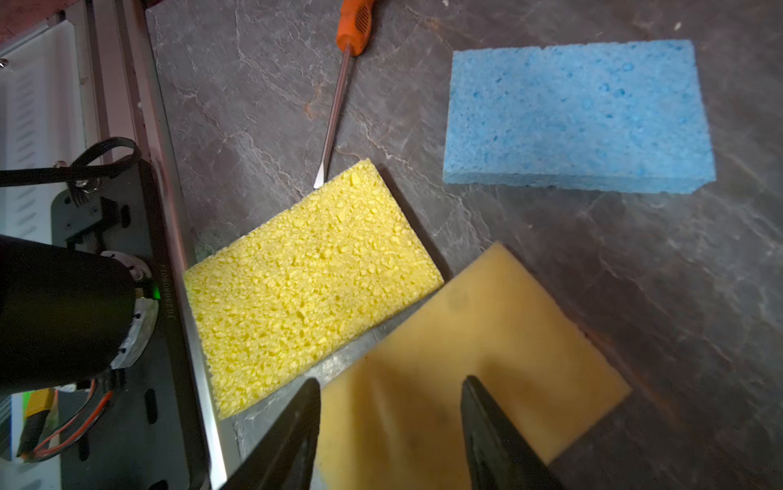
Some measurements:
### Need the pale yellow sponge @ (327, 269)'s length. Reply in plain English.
The object referred to as the pale yellow sponge @ (327, 269) is roughly 11.9 cm long.

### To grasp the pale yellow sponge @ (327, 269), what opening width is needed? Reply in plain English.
To grasp the pale yellow sponge @ (327, 269), the gripper must open about 7.5 cm.

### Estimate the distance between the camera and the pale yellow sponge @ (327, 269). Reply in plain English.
The range from the camera to the pale yellow sponge @ (327, 269) is 14.0 cm.

